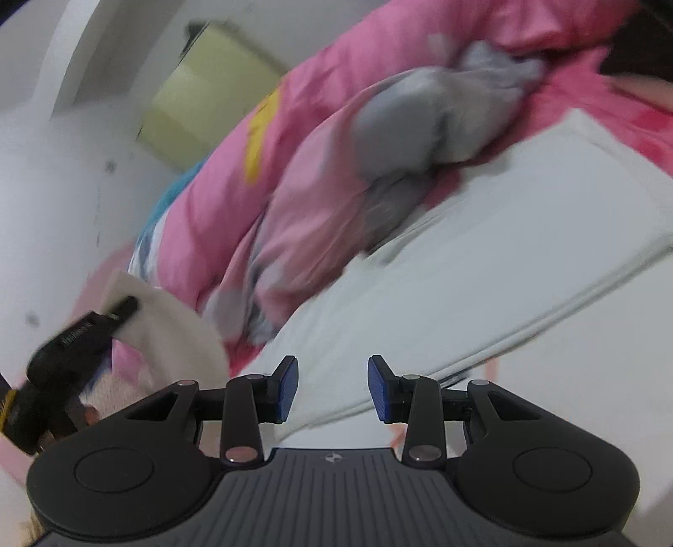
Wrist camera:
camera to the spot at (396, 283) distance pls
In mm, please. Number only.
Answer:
294
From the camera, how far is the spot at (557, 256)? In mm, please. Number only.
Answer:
163
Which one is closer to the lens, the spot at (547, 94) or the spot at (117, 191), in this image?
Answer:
spot at (547, 94)
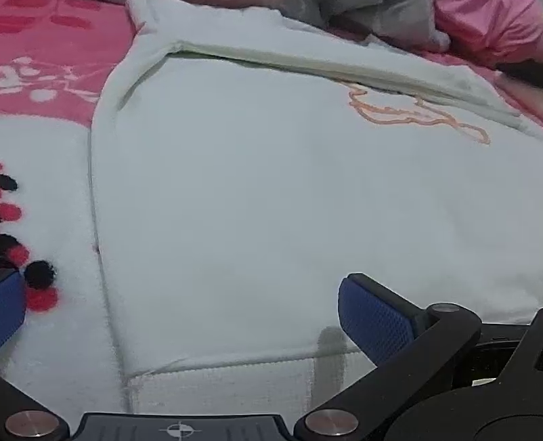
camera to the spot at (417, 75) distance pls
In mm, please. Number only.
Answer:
501
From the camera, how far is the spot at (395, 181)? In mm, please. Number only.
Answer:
272
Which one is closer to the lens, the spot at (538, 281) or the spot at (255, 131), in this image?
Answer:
spot at (538, 281)
